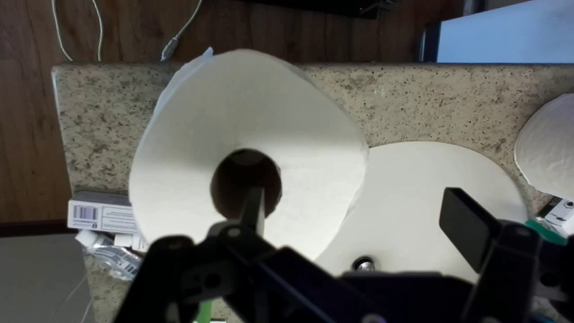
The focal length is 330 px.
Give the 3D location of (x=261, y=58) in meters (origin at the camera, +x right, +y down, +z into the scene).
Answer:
(-0.013, -0.050, 0.159)

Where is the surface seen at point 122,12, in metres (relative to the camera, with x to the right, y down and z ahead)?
(-0.560, -0.500, 1.103)

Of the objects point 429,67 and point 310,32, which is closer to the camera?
point 429,67

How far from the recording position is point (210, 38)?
1162 millimetres

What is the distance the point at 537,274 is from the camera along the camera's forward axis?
0.291 feet

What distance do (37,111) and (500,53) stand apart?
1.455 meters

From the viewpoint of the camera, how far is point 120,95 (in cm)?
37.0

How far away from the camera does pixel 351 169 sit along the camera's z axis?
183mm

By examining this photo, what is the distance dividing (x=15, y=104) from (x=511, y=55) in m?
1.528

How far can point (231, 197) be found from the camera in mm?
195

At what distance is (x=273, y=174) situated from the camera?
19.5 centimetres

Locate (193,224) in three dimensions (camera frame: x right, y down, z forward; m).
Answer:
(-0.053, 0.034, 0.181)

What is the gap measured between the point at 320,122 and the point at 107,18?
3.965 feet

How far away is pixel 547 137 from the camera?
0.408 metres

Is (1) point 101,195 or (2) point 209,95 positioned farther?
(1) point 101,195

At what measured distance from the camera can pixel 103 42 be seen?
111.6 cm

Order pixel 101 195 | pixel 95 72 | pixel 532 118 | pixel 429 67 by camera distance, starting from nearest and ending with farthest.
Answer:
1. pixel 95 72
2. pixel 101 195
3. pixel 429 67
4. pixel 532 118

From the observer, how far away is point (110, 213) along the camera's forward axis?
0.374 meters

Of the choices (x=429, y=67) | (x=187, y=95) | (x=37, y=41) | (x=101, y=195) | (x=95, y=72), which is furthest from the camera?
(x=37, y=41)

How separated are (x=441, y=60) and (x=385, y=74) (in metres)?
0.873

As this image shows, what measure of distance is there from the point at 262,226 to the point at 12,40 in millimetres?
1354

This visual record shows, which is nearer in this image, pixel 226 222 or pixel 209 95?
pixel 226 222

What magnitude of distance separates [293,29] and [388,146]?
88.4cm
